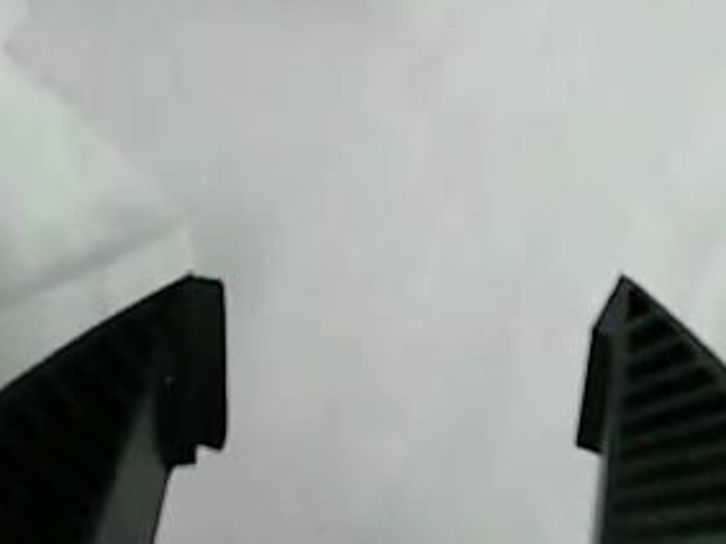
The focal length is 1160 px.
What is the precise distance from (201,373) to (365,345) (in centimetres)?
6.4

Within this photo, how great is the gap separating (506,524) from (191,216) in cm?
7.2

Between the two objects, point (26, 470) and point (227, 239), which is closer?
point (26, 470)

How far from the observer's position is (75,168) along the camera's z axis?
17.6 centimetres

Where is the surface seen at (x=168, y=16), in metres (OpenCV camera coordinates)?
(-0.030, -0.039, 0.172)

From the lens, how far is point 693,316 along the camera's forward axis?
18.4cm

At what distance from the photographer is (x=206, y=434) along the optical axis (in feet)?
0.425

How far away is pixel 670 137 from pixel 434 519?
0.237 feet

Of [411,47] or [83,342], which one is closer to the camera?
[83,342]

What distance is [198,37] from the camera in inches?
6.82

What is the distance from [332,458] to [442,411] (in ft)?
0.065

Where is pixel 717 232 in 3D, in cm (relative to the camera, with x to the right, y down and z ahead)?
(5.3, -0.6, 17.9)

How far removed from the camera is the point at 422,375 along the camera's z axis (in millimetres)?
189

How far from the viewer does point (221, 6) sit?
0.172m

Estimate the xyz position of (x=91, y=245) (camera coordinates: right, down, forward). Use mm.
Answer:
(-42, -4, 176)

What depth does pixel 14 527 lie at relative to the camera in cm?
9.4

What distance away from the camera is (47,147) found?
0.174m

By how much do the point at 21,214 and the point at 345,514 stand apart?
0.073 meters

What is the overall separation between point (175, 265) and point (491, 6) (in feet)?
0.205

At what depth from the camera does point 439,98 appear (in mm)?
175
